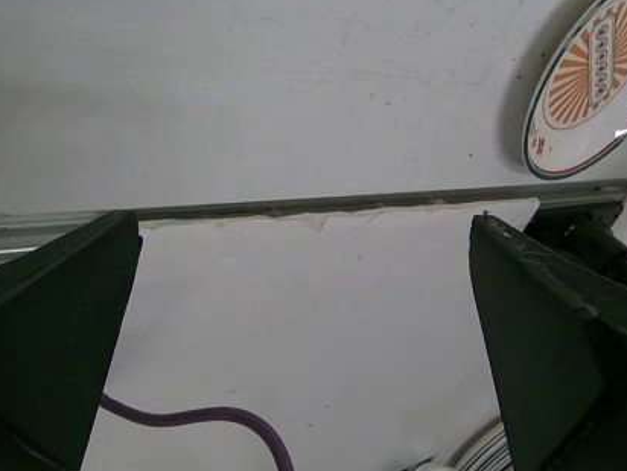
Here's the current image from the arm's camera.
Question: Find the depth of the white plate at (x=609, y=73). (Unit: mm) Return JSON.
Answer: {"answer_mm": 510}

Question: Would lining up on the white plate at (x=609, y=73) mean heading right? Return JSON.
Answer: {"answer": true}

